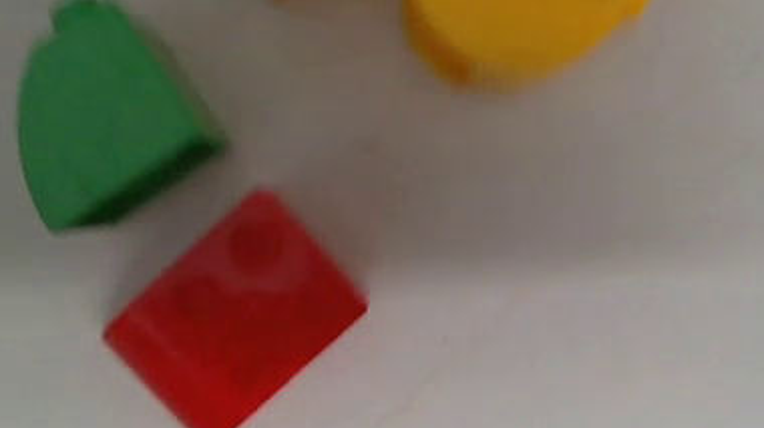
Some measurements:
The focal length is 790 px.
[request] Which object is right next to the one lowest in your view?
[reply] The green block with the curved side is next to it.
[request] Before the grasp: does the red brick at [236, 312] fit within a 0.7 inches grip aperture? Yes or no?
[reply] no
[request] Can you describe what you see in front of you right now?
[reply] I see a few brightly coloured toy-like blocks on a pale, plain surface: a green one with a curved side at the upper left and a red one at the lower left. A rounded yellow object is cut off by the top edge of my view. The picture is a little blurry, and the right side of the surface is mostly empty.
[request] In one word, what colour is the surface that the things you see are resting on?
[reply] White
